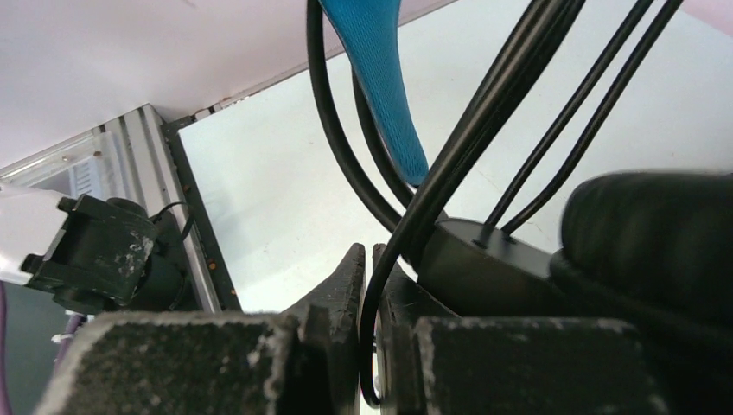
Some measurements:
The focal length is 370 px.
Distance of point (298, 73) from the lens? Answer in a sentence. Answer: From the viewpoint of this photo, point (298, 73) is 55.3 cm away.
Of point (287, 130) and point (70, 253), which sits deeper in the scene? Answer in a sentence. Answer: Comparing how far point (287, 130) and point (70, 253) are from the camera, the farther is point (287, 130).
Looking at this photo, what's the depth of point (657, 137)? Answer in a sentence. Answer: The depth at point (657, 137) is 42.4 cm.
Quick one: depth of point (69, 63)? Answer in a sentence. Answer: In this image, the depth of point (69, 63) is roughly 47.1 cm.
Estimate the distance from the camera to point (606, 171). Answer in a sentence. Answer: The depth of point (606, 171) is 41.1 cm.
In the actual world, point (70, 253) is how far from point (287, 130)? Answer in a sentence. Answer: In the real scene, point (70, 253) and point (287, 130) are separated by 28.8 cm, point to point.
